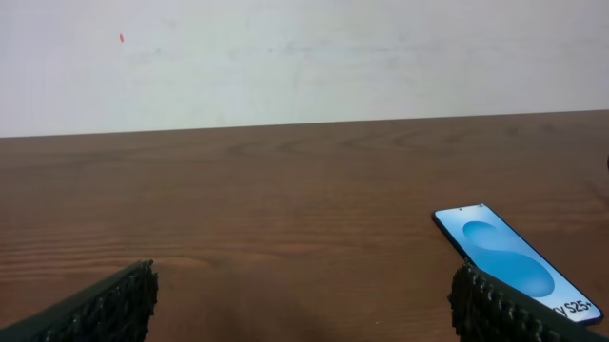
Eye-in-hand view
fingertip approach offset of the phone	7.5 inches
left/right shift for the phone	7.6 inches to the right
